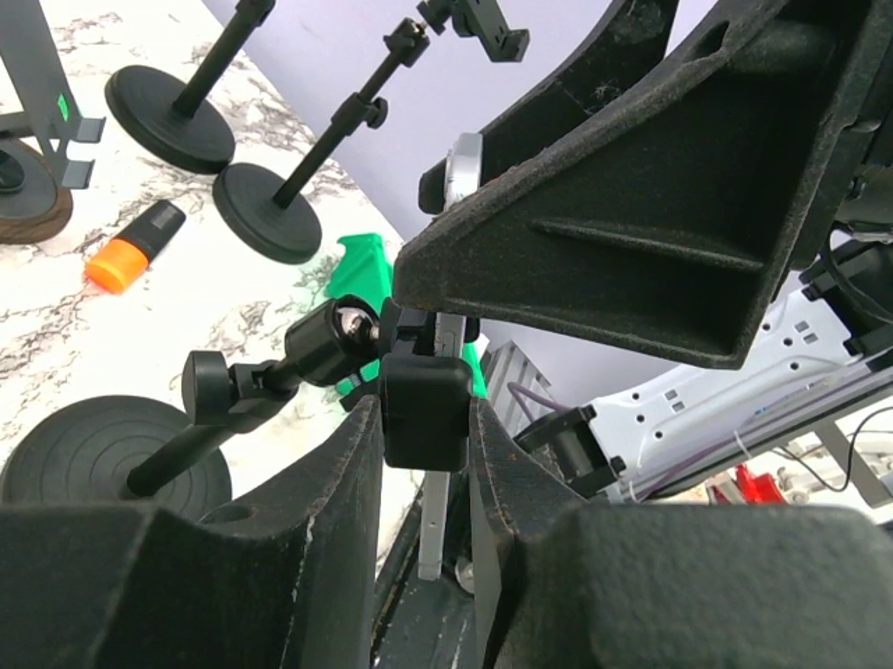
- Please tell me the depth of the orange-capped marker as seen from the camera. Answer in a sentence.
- In this image, the depth of the orange-capped marker is roughly 356 mm.
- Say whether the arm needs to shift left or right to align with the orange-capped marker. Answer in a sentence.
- The orange-capped marker is positioned to the gripper's left.
